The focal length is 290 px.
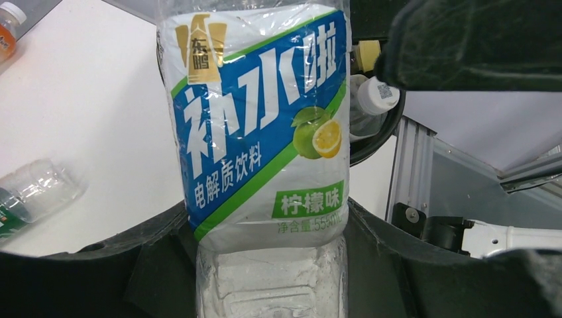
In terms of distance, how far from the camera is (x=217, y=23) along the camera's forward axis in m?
0.075

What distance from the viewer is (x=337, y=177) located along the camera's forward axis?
87 mm

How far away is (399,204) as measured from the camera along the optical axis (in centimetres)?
55.3

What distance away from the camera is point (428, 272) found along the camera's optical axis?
0.164 ft

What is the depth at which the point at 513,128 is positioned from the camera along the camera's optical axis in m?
0.599

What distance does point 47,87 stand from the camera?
45.2 cm

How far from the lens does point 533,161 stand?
63.0 cm

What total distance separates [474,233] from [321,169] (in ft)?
1.265

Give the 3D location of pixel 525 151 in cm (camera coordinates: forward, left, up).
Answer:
(63.5, -53.7, 2.5)

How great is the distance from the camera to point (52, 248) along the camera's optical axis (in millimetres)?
376

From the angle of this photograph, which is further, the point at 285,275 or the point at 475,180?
the point at 475,180

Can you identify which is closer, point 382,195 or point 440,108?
point 382,195

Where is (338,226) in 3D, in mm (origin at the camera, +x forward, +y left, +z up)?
(93, -17, -21)

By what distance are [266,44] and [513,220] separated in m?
0.783

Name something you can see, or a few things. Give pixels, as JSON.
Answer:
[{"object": "clear bottle", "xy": [258, 119]}]

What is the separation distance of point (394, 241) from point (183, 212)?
0.073 meters

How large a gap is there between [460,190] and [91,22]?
810 millimetres

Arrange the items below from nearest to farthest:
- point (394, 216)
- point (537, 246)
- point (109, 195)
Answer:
point (537, 246)
point (109, 195)
point (394, 216)
